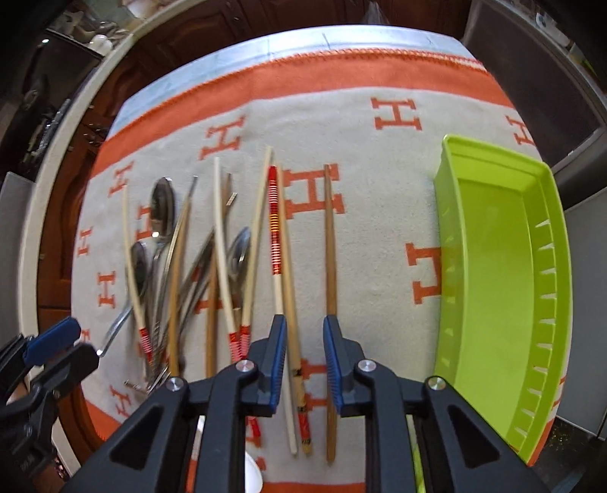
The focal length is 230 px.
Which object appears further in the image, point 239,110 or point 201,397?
point 239,110

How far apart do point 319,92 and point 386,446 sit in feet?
0.880

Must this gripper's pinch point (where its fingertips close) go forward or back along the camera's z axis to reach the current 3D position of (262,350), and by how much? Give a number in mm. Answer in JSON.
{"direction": "back", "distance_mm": 36}

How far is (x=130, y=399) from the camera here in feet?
0.591

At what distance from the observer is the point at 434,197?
0.159 metres

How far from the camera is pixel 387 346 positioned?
0.150 meters

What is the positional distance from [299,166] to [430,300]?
0.147 m

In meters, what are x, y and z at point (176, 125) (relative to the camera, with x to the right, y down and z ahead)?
(-0.162, -0.172, 0.224)

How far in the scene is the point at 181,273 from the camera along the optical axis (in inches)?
7.38

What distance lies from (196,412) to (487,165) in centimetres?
23.2

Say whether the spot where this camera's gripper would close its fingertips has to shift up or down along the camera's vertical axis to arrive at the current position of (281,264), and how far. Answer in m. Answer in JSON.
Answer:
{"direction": "up", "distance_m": 0.034}

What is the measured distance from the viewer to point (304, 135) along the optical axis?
7.36 inches

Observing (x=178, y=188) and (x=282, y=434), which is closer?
(x=282, y=434)

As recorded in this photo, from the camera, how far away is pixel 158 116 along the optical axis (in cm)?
23.9

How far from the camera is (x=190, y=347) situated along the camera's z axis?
175mm

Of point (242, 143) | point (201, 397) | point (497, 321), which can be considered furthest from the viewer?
point (242, 143)

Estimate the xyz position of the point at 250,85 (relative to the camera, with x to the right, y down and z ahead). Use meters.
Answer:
(-0.064, -0.208, 0.212)

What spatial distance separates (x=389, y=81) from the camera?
0.183m

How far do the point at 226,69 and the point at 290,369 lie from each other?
0.378 meters

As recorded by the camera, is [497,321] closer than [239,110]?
Yes

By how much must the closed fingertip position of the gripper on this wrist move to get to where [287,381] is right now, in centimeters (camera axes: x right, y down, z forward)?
(-1.4, 5.3, 2.7)

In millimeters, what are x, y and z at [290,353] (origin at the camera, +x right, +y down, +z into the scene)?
(-10, 66, 158)

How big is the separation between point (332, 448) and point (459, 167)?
0.795 feet

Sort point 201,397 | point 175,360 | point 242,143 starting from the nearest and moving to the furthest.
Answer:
point 201,397
point 175,360
point 242,143

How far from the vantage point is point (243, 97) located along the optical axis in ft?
0.687

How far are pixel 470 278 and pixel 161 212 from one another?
267 millimetres

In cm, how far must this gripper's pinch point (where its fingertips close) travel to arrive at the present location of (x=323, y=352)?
4.2
